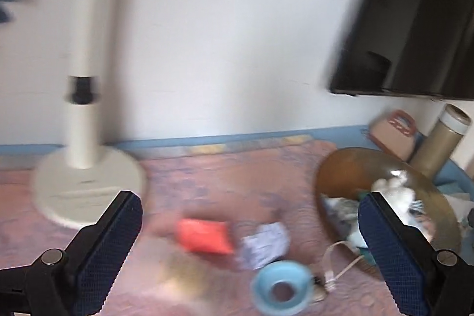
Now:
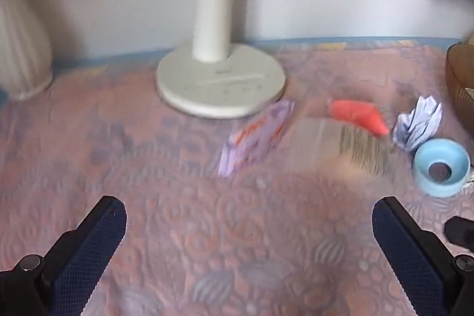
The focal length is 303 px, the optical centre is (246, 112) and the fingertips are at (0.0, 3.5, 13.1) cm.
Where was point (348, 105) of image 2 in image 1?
[193, 225]
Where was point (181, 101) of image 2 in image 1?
[47, 209]
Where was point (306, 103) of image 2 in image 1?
[156, 220]
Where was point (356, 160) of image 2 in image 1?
[182, 286]
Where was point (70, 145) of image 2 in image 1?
out of view
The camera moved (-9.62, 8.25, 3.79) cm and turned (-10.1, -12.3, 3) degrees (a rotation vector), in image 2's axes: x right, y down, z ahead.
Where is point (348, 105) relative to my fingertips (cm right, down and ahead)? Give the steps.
Match in image 1: (193, 225)
Lens distortion: too large to triangulate
Depth ≈ 33.0 cm
Right of the camera ≈ 11.5 cm
Down from the camera ≈ -0.7 cm
From the fingertips = (right, down, depth) - fingertips = (11.5, -0.7, 33.0) - (0.0, 3.5, 13.1) = (11.5, -4.2, 19.9) cm
Between the fingers? no
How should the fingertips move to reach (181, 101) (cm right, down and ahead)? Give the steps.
Match in image 1: (47, 209)
Lens distortion: too large to triangulate
Depth ≈ 31.4 cm
Right of the camera = (x - centre x) * depth / focal length = (181 - 246) * 31.4 / 303 = -6.7 cm
Down from the camera = (y - centre y) * depth / focal length = (101 - 112) * 31.4 / 303 = -1.1 cm
From the fingertips = (right, down, depth) - fingertips = (-6.7, -1.1, 31.4) - (0.0, 3.5, 13.1) = (-6.7, -4.6, 18.3) cm
Between the fingers? no
